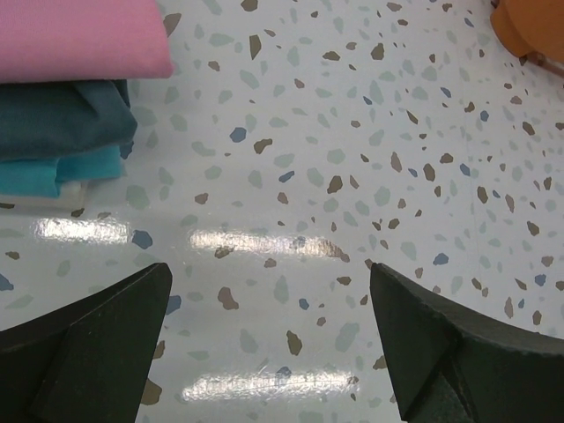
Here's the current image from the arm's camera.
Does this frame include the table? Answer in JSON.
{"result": true}
